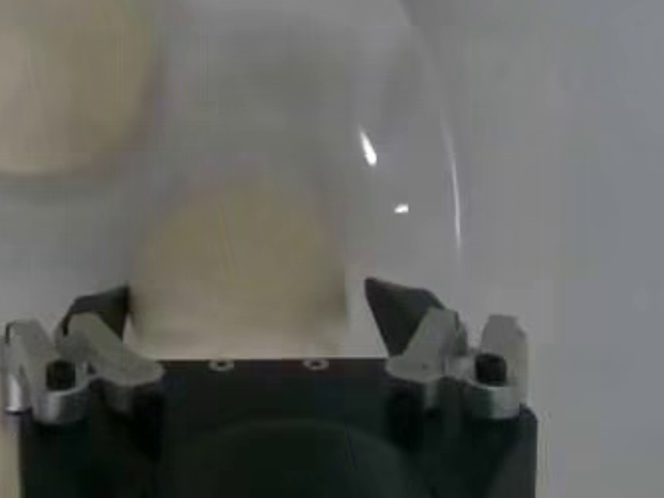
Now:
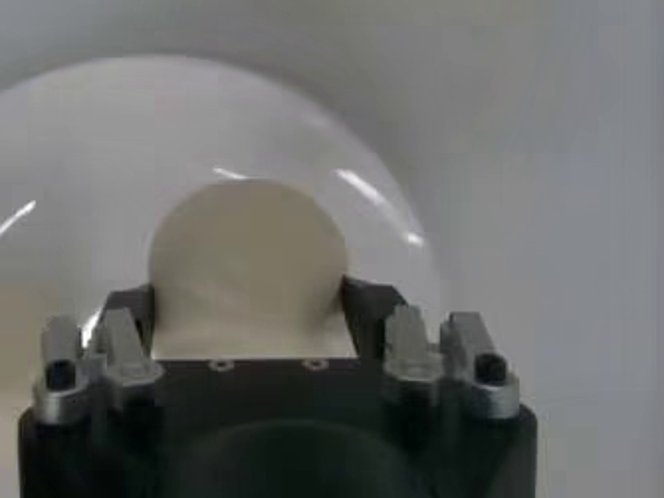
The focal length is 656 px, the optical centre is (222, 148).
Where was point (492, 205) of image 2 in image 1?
[528, 64]
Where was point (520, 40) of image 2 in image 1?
out of view
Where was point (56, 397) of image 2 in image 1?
on the gripper
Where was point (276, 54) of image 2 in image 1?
out of view
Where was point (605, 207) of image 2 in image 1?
out of view
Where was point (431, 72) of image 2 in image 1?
out of view
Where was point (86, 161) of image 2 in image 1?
out of view
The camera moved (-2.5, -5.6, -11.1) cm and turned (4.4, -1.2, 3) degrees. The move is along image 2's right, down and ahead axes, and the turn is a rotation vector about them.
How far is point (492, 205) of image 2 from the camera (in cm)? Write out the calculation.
Match in image 1: (528, 64)
Lens distortion: small
Without the rotation = (528, 64) rotated by (-4.4, 1.2, -3) degrees = (539, 98)
Shift in y = 98 − 205 = -107 px
Pixels from centre = 98 − 148 = -50 px
Depth = (focal length × move down − pixels from centre × move ahead) ÷ shift = (656 × (-5.6) − (-50) × (-11.1)) ÷ (-107) = (-3673.6 − 555) ÷ (-107) = -4228.6 ÷ (-107) = 39.5 cm
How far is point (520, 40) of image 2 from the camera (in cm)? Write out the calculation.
Match in image 1: out of view, so can't triangulate
Depth ≈ 40.3 cm
